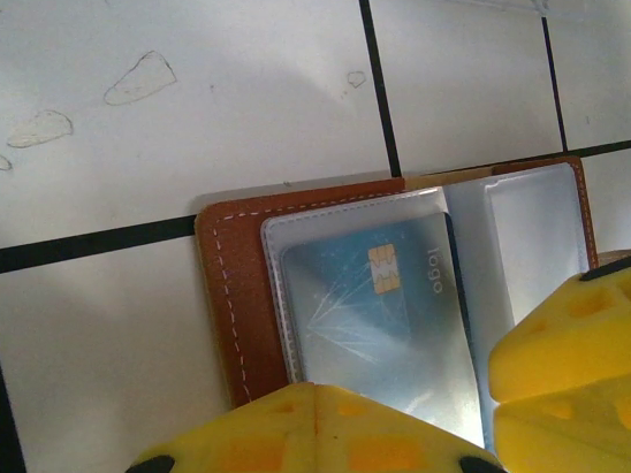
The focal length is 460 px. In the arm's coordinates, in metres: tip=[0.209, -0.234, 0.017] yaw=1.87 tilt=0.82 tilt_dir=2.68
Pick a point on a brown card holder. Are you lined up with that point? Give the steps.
Brown card holder: pixel (229, 226)
Where the gripper would land if it went straight down: (283, 399)
Error right in the image ≈ -0.015 m
Error up in the image ≈ 0.038 m
Image right, in the arm's axes = (cos(yaw), sin(yaw)) = (cos(1.87), sin(1.87)) = (-0.295, 0.956)
Image up, in the arm's axes = (-sin(yaw), cos(yaw)) = (-0.956, -0.295)
Move = error right × image right + error up × image up = -0.015 × (-0.295, 0.956) + 0.038 × (-0.956, -0.295) = (-0.032, -0.026) m
New position = tip + move = (0.209, -0.234) + (-0.032, -0.026) = (0.177, -0.260) m
Distance to move = √((-0.032)² + (-0.026)²) = 0.041 m
Lined up (within 0.02 m)? 0.041 ≥ 0.02, so no
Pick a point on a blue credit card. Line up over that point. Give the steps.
Blue credit card: pixel (375, 297)
Where the gripper would land if it went straight down: (283, 399)
Error right in the image ≈ 0.021 m
Error up in the image ≈ 0.023 m
Image right, in the arm's axes = (cos(yaw), sin(yaw)) = (cos(1.87), sin(1.87)) = (-0.295, 0.956)
Image up, in the arm's axes = (-sin(yaw), cos(yaw)) = (-0.956, -0.295)
Move = error right × image right + error up × image up = 0.021 × (-0.295, 0.956) + 0.023 × (-0.956, -0.295) = (-0.028, 0.013) m
New position = tip + move = (0.209, -0.234) + (-0.028, 0.013) = (0.181, -0.221) m
Distance to move = √((-0.028)² + 0.013²) = 0.031 m
Lined up to begin with (within 0.02 m)? 0.031 ≥ 0.02, so no
